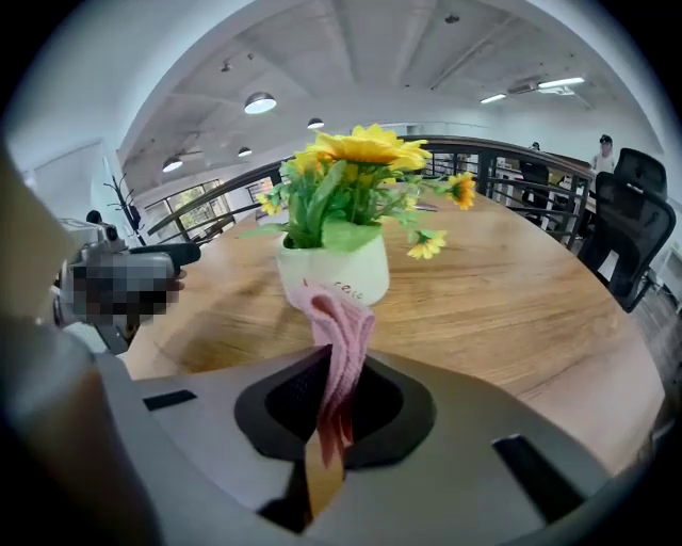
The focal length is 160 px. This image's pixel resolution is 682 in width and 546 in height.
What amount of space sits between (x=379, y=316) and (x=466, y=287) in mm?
110

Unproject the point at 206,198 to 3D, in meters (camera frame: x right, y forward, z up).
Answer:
(-1.086, 1.013, 0.563)

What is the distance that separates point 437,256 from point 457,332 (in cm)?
12.5

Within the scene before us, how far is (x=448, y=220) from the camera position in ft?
1.01

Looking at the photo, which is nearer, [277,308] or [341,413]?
[341,413]

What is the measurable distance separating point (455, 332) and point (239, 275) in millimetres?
331

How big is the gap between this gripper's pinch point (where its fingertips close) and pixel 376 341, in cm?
4.9

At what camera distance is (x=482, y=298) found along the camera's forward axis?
0.14 meters

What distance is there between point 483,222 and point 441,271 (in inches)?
8.88

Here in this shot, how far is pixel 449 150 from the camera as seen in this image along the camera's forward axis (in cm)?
64.8

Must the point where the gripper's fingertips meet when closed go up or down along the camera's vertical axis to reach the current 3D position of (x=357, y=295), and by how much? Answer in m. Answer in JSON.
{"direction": "up", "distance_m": 0.027}

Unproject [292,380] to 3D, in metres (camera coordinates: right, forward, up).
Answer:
(-0.023, 0.066, -0.053)

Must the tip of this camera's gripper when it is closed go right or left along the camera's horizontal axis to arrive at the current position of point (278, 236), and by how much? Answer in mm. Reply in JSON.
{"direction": "left", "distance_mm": 152}

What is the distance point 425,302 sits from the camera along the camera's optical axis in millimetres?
157

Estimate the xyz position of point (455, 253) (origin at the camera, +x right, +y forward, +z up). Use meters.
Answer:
(0.172, 0.213, 0.024)

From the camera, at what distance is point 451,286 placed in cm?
16.7

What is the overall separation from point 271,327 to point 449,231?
32.8cm

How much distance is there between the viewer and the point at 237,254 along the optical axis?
35.0 cm

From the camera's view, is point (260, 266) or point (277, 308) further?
point (260, 266)

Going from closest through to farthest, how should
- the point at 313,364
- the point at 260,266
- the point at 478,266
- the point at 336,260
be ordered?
the point at 313,364, the point at 336,260, the point at 478,266, the point at 260,266

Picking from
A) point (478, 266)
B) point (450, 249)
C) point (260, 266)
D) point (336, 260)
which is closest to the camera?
point (336, 260)

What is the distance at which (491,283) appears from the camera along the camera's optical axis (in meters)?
0.15

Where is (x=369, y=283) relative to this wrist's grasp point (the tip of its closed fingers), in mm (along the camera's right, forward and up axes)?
(34, 50, 39)

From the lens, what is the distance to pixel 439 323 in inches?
5.27

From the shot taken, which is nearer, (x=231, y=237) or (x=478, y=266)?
(x=478, y=266)

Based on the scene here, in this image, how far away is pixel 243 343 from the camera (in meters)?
0.15

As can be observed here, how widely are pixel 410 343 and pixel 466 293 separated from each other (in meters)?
0.09
